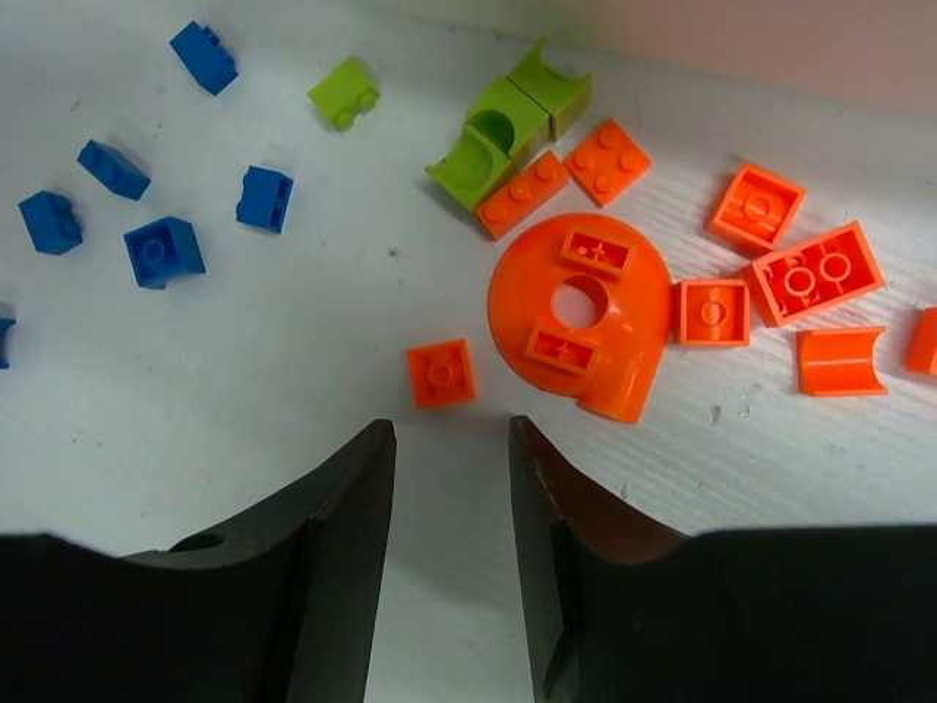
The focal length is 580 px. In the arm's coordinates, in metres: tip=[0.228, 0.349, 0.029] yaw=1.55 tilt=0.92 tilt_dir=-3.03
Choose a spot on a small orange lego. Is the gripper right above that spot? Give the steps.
Small orange lego: pixel (441, 366)
Where the gripper would land: (456, 428)
Offset right in the image: about -0.002 m
Offset up in the image: about 0.016 m
Image right, in the arm's axes = (cos(yaw), sin(yaw)) = (cos(1.55), sin(1.55)) = (0.021, 1.000)
Image up, in the arm's axes = (-sin(yaw), cos(yaw)) = (-1.000, 0.021)
Move = offset right * image right + offset up * image up = -0.002 * (0.021, 1.000) + 0.016 * (-1.000, 0.021) = (-0.016, -0.002) m
Goal = tip + move = (0.228, 0.349) + (-0.016, -0.002) = (0.212, 0.347) m
Distance to move = sqrt((-0.016)^2 + (-0.002)^2) = 0.016 m
Lined up (within 0.02 m)? 0.016 < 0.02, so yes
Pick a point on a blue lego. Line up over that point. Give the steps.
Blue lego: pixel (196, 44)
Where the gripper would land: (456, 428)
Offset right in the image: about -0.069 m
Offset up in the image: about 0.106 m
Image right, in the arm's axes = (cos(yaw), sin(yaw)) = (cos(1.55), sin(1.55)) = (0.021, 1.000)
Image up, in the arm's axes = (-sin(yaw), cos(yaw)) = (-1.000, 0.021)
Move = offset right * image right + offset up * image up = -0.069 * (0.021, 1.000) + 0.106 * (-1.000, 0.021) = (-0.107, -0.067) m
Goal = tip + move = (0.228, 0.349) + (-0.107, -0.067) = (0.121, 0.282) m
Distance to move = sqrt((-0.107)^2 + (-0.067)^2) = 0.126 m
Lined up before moving (within 0.02 m)? 0.126 >= 0.02, so no
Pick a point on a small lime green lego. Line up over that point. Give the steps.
Small lime green lego: pixel (346, 94)
Where the gripper would land: (456, 428)
Offset right in the image: about -0.026 m
Offset up in the image: about 0.087 m
Image right, in the arm's axes = (cos(yaw), sin(yaw)) = (cos(1.55), sin(1.55)) = (0.021, 1.000)
Image up, in the arm's axes = (-sin(yaw), cos(yaw)) = (-1.000, 0.021)
Move = offset right * image right + offset up * image up = -0.026 * (0.021, 1.000) + 0.087 * (-1.000, 0.021) = (-0.088, -0.024) m
Goal = tip + move = (0.228, 0.349) + (-0.088, -0.024) = (0.140, 0.325) m
Distance to move = sqrt((-0.088)^2 + (-0.024)^2) = 0.091 m
Lined up before moving (within 0.02 m)? 0.091 >= 0.02, so no
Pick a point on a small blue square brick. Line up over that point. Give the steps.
Small blue square brick: pixel (164, 252)
Where the gripper would land: (456, 428)
Offset right in the image: about -0.079 m
Offset up in the image: about 0.048 m
Image right, in the arm's axes = (cos(yaw), sin(yaw)) = (cos(1.55), sin(1.55)) = (0.021, 1.000)
Image up, in the arm's axes = (-sin(yaw), cos(yaw)) = (-1.000, 0.021)
Move = offset right * image right + offset up * image up = -0.079 * (0.021, 1.000) + 0.048 * (-1.000, 0.021) = (-0.050, -0.078) m
Goal = tip + move = (0.228, 0.349) + (-0.050, -0.078) = (0.178, 0.271) m
Distance to move = sqrt((-0.050)^2 + (-0.078)^2) = 0.093 m
Lined up before moving (within 0.02 m)? 0.093 >= 0.02, so no
